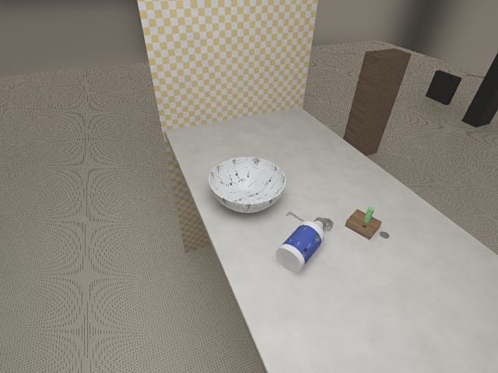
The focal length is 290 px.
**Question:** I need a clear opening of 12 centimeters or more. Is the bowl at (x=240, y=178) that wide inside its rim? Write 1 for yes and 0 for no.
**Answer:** 1

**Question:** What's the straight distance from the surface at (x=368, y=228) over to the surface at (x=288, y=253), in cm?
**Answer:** 25

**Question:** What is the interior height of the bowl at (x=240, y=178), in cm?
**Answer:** 8

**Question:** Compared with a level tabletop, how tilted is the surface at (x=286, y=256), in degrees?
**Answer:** 90

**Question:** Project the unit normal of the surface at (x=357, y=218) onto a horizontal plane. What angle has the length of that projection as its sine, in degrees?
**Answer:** 0

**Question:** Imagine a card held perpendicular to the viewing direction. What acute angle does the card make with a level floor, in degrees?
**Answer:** 51

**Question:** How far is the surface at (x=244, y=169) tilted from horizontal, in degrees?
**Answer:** 60

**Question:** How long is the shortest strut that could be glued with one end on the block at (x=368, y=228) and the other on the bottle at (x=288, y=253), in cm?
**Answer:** 7

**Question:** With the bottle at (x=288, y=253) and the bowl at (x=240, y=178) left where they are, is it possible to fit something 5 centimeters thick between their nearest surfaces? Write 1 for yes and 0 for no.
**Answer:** 1

